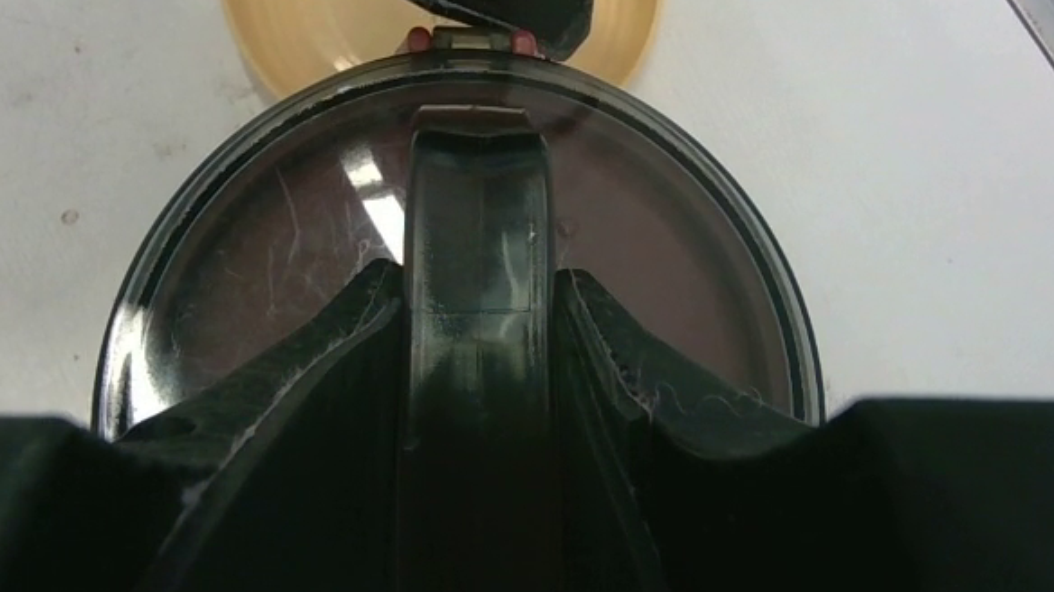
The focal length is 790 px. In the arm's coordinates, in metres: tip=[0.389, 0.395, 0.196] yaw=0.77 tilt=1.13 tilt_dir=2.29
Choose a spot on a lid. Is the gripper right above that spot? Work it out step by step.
Lid: pixel (282, 217)
Spot straight below the gripper: (476, 280)
Gap right in the image ≈ -0.040 m
Gap up in the image ≈ 0.015 m
Image right, in the arm's axes = (cos(yaw), sin(yaw)) = (cos(0.77), sin(0.77)) = (0.718, 0.696)
Image up, in the arm's axes = (-sin(yaw), cos(yaw)) = (-0.696, 0.718)
Move = gap right × image right + gap up × image up = -0.040 × (0.718, 0.696) + 0.015 × (-0.696, 0.718) = (-0.039, -0.017) m
Target = tip + move = (0.389, 0.395) + (-0.039, -0.017) = (0.350, 0.378) m
Length of the move = √((-0.039)² + (-0.017)²) = 0.043 m
Lined up (within 0.02 m)? 0.043 ≥ 0.02, so no
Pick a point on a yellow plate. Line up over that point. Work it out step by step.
Yellow plate: pixel (314, 18)
Spot straight below the gripper: (476, 280)
Gap right in the image ≈ -0.057 m
Gap up in the image ≈ 0.143 m
Image right, in the arm's axes = (cos(yaw), sin(yaw)) = (cos(0.77), sin(0.77)) = (0.718, 0.696)
Image up, in the arm's axes = (-sin(yaw), cos(yaw)) = (-0.696, 0.718)
Move = gap right × image right + gap up × image up = -0.057 × (0.718, 0.696) + 0.143 × (-0.696, 0.718) = (-0.140, 0.063) m
Target = tip + move = (0.389, 0.395) + (-0.140, 0.063) = (0.249, 0.458) m
Length of the move = √((-0.140)² + 0.063²) = 0.154 m
Lined up before the move (within 0.02 m)? 0.154 ≥ 0.02, so no
